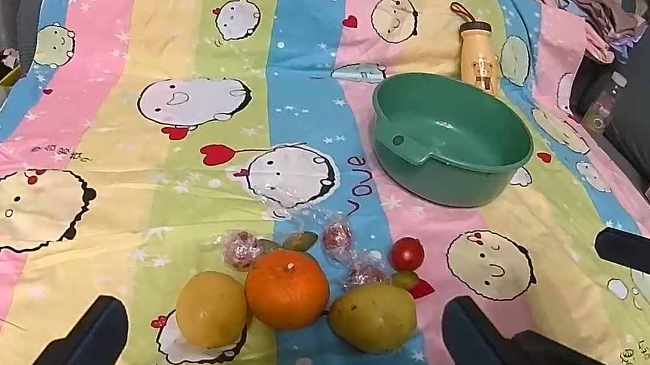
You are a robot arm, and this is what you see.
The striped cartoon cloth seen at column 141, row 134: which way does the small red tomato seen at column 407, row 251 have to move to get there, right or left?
left
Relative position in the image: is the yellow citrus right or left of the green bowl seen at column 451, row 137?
left
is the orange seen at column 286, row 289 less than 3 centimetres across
no
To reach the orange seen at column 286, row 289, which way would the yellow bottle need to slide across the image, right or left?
left
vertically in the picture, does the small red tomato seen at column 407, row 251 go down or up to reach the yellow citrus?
down
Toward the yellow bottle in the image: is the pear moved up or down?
up
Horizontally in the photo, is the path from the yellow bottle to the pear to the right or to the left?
left
